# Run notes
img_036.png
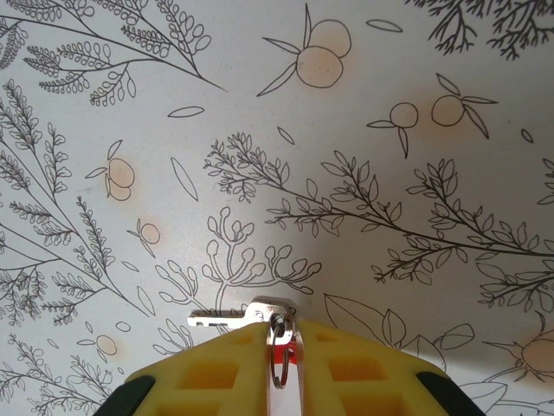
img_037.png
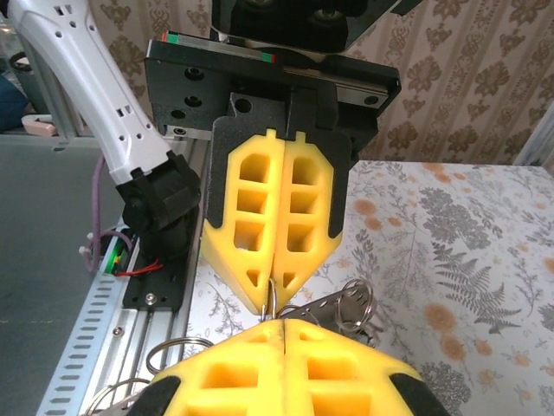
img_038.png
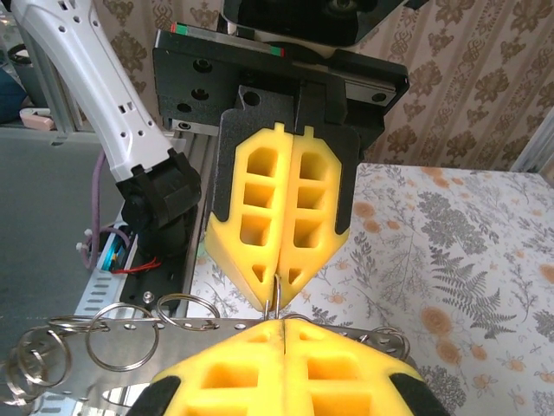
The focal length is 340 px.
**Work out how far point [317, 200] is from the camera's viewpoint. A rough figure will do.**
5 inches

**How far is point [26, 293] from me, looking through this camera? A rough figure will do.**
16 inches

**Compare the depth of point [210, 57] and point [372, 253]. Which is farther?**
Point [372, 253]

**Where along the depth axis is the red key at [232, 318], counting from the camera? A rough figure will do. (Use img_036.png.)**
4 inches

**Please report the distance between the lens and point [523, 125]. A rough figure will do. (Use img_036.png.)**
3 inches

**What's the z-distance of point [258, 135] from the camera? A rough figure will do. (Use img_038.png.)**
5 inches

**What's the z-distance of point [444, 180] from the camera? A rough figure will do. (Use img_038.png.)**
27 inches

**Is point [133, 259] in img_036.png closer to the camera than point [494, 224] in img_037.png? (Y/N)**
Y

